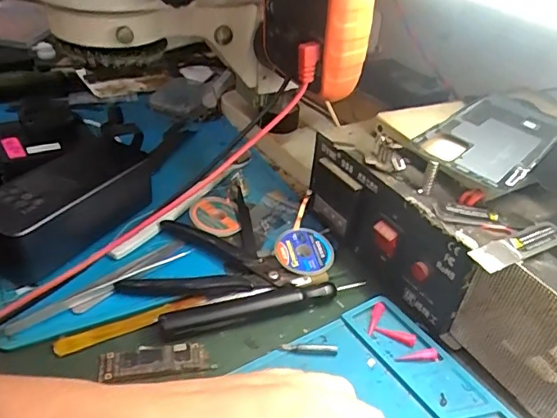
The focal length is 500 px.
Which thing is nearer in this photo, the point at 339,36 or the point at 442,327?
the point at 339,36

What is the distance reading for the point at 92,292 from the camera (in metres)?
0.345

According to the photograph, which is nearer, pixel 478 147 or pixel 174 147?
pixel 478 147

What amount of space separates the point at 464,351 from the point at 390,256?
0.079 m

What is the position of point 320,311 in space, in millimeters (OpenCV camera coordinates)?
(30, 73, 360)

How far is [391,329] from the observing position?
342 mm

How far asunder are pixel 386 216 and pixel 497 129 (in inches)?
4.48

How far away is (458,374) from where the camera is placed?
314 mm

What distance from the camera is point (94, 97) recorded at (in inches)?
23.14

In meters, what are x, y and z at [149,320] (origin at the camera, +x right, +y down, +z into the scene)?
(-0.086, 0.075, 0.342)

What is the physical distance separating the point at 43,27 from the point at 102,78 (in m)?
0.109

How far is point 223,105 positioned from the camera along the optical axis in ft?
1.903

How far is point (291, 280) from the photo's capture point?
369mm

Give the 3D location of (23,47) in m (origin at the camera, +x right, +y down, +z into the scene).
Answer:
(-0.306, -0.193, 0.623)

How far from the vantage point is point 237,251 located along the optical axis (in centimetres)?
38.7

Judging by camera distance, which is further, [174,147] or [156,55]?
[174,147]

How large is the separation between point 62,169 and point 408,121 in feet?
0.869

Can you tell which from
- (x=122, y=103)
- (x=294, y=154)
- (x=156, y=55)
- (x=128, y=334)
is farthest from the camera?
(x=122, y=103)

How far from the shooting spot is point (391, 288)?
358mm

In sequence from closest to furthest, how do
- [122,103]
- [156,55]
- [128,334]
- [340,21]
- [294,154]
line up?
[340,21], [128,334], [156,55], [294,154], [122,103]

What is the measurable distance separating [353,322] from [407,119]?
0.536ft

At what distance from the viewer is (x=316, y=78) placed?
1.048 ft

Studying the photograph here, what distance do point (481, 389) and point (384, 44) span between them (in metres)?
0.562
